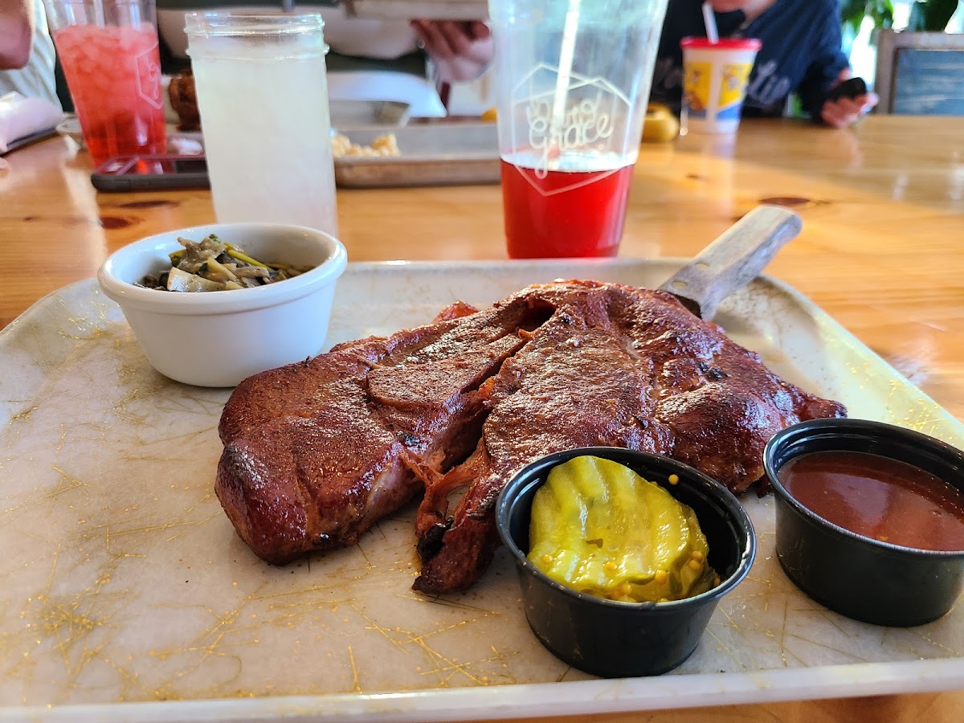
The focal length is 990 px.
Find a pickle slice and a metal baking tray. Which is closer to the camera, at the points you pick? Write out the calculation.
Pickle slice: at (617, 535), depth ≈ 29.3 cm
Metal baking tray: at (423, 157), depth ≈ 66.4 cm
Compare the depths: 29.3 < 66.4
Closer to the camera: pickle slice
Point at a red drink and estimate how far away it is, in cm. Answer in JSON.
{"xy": [115, 87], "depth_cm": 67.7}
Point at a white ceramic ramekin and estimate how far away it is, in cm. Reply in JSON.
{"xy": [228, 314], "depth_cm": 37.8}
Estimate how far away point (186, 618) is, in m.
0.29
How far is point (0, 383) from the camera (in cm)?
37.8
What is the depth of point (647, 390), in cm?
35.7
